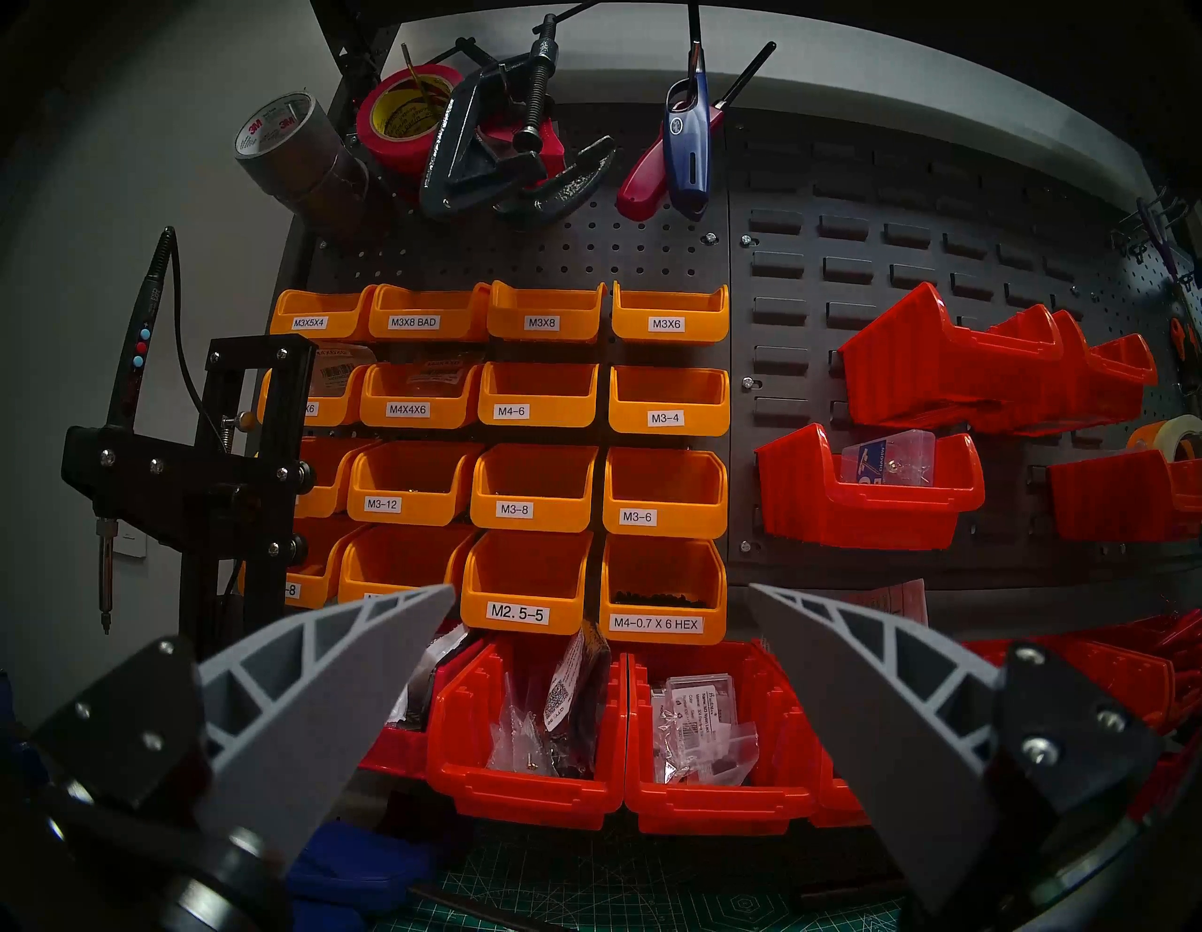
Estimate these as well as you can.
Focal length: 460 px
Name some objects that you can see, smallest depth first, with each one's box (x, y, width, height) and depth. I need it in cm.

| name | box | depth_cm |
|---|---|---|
| blue plastic object | [285, 822, 150, 93] | 20.5 |
| red plastic bin | [623, 641, 202, 194] | 23.2 |
| red plastic bin | [427, 634, 201, 196] | 23.7 |
| red plastic bin | [359, 640, 126, 140] | 23.7 |
| clear plastic box | [840, 429, 96, 58] | 28.5 |
| red plastic bin | [756, 424, 229, 126] | 29.7 |
| red plastic bin | [841, 283, 222, 146] | 30.5 |
| blue plastic object | [662, 3, 48, 218] | 33.5 |
| orange plastic bin | [285, 515, 81, 94] | 34.1 |
| orange plastic bin | [369, 283, 122, 59] | 36.7 |
| orange plastic bin | [270, 285, 107, 56] | 37.2 |
| orange plastic bin | [339, 523, 138, 79] | 37.8 |
| red tape roll | [356, 64, 106, 113] | 39.0 |
| orange plastic bin | [294, 437, 85, 81] | 39.3 |
| orange plastic bin | [603, 447, 125, 92] | 39.4 |
| orange plastic bin | [347, 441, 137, 84] | 40.0 |

